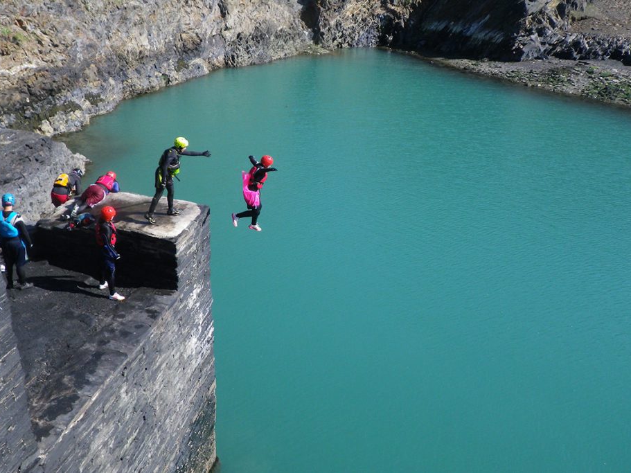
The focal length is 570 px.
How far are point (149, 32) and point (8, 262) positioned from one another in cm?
2363

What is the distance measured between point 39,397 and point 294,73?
101ft

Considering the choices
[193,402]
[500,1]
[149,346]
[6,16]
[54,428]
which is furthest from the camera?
[500,1]

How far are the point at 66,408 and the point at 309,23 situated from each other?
40.1 meters

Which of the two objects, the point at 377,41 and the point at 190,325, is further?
the point at 377,41

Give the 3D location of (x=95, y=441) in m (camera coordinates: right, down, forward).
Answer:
(-2.30, 2.14, 5.89)

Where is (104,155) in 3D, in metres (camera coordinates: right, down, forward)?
(-7.62, -2.92, 20.34)

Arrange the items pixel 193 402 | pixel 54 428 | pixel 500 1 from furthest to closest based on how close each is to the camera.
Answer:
pixel 500 1 > pixel 193 402 > pixel 54 428

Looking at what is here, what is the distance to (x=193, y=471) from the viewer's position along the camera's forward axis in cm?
862

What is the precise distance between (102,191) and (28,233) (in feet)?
3.75

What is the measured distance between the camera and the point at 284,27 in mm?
38486

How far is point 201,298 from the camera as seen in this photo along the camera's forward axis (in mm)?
7896

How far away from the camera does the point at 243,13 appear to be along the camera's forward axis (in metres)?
35.0

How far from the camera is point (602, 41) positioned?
35.3m

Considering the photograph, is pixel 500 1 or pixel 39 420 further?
pixel 500 1

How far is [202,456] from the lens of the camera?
8847 millimetres

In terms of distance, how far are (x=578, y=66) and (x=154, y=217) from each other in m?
34.1

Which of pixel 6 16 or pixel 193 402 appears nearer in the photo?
pixel 193 402

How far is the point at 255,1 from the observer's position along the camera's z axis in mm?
35912

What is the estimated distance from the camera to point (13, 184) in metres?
13.6

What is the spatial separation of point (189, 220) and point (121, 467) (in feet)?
9.96

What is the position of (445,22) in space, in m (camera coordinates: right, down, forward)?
(9.61, -15.89, 42.07)

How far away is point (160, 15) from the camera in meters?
28.8
